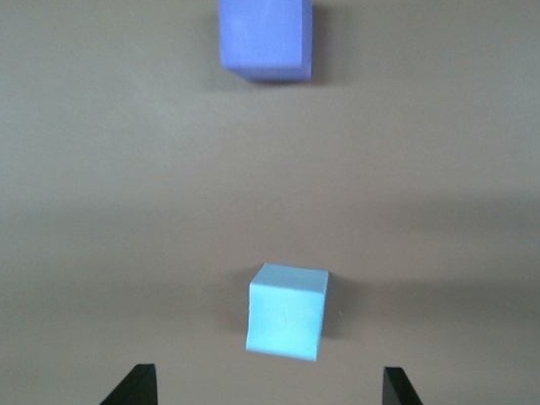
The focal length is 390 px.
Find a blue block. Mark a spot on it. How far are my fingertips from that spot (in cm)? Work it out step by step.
Where the fingertips would meet: pixel (273, 375), depth ≈ 16.4 cm
Blue block: pixel (287, 310), depth ≈ 31.5 cm
Forward = object depth - fingertip depth = 31.5 - 16.4 = 15.1 cm
Right of the fingertips ≈ 0.2 cm
Down from the fingertips ≈ 0.2 cm
Total distance = √(forward² + right² + down²) = √(15.1² + 0.2² + 0.2²) = 15.1 cm
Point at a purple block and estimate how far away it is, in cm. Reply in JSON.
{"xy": [267, 37], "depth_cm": 26.9}
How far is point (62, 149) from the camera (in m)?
0.372
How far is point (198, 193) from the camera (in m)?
0.365
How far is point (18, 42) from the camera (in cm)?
35.3
